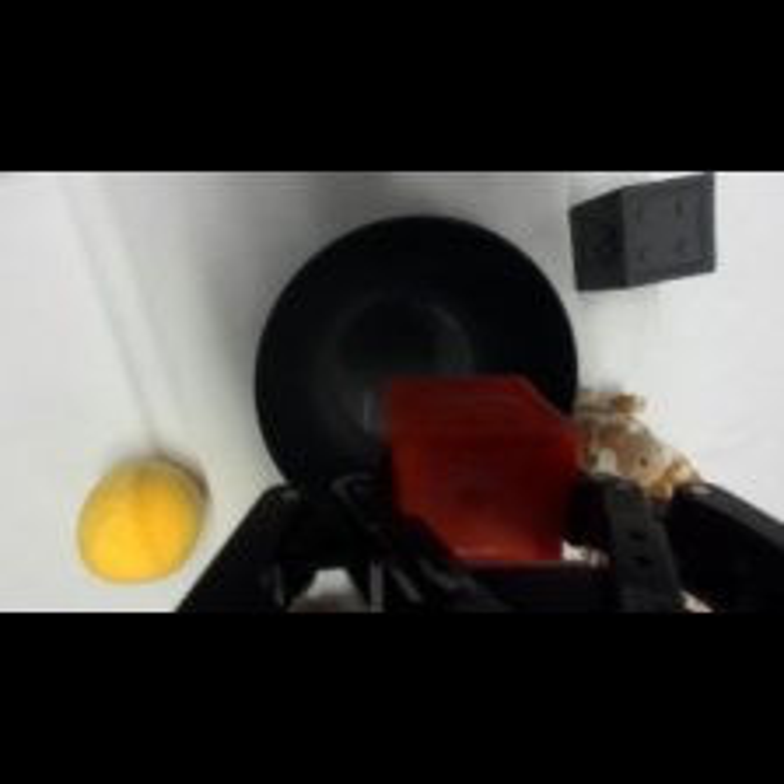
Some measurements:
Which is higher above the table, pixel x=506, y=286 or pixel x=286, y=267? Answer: pixel x=506, y=286
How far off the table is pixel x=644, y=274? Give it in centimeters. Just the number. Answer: 5.2
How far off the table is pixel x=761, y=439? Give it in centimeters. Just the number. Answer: 0.0
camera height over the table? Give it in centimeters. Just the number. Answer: 28.4
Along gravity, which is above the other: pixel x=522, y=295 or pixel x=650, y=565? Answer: pixel x=650, y=565
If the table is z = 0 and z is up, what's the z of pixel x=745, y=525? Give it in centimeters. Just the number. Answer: 20.1
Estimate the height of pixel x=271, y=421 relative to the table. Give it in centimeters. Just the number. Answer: 4.9
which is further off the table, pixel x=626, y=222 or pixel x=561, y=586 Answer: pixel x=561, y=586
